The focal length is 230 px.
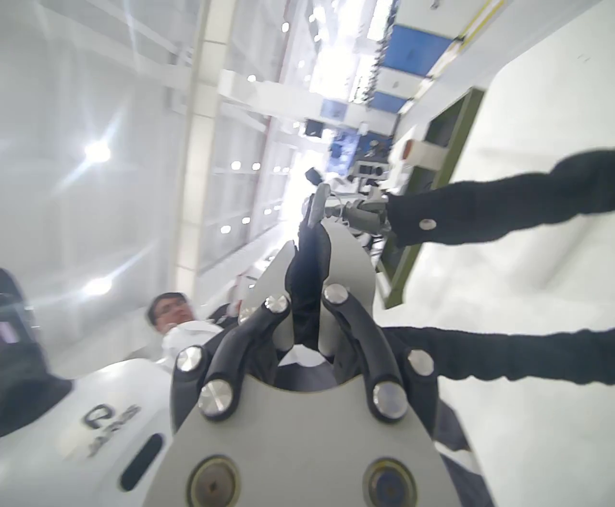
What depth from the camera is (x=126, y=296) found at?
3.923 meters

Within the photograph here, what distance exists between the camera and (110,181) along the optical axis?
126.31 inches

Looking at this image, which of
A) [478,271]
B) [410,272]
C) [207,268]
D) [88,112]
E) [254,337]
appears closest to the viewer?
[254,337]

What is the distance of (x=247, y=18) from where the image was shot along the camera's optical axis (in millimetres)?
3851

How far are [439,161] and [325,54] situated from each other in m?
5.877

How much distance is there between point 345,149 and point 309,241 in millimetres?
5441

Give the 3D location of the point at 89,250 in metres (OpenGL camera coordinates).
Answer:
(-3.207, -0.081, -3.179)

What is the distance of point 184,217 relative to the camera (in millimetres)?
4304

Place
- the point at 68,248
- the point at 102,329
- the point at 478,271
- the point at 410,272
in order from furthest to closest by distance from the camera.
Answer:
the point at 102,329, the point at 68,248, the point at 410,272, the point at 478,271

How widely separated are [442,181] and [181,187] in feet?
14.742

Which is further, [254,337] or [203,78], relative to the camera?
[203,78]

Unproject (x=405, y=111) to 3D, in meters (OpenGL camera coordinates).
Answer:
(2.043, 2.788, -4.715)

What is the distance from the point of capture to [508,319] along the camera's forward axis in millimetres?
291

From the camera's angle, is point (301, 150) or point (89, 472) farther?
point (301, 150)

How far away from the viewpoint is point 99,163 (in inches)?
117.66

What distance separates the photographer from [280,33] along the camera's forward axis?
4.752 meters

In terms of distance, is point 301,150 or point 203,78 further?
point 301,150

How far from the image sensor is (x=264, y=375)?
0.252 feet

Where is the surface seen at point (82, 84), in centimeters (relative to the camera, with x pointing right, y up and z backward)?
(-273.0, 194.5, -248.6)

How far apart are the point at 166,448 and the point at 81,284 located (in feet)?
14.192

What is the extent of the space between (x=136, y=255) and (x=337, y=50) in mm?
5876

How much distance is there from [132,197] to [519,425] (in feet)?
15.227

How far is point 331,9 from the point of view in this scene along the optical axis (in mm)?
4375
